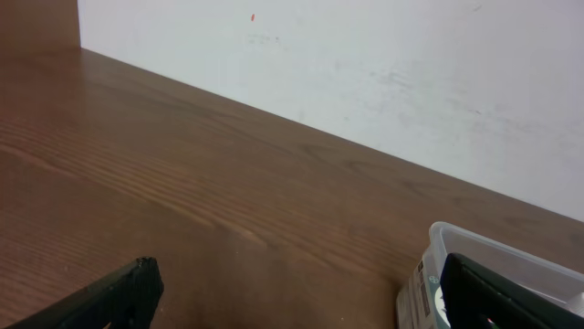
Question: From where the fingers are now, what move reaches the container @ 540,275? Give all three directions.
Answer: 9.3 inches right / 5.7 inches down / 5.3 inches forward

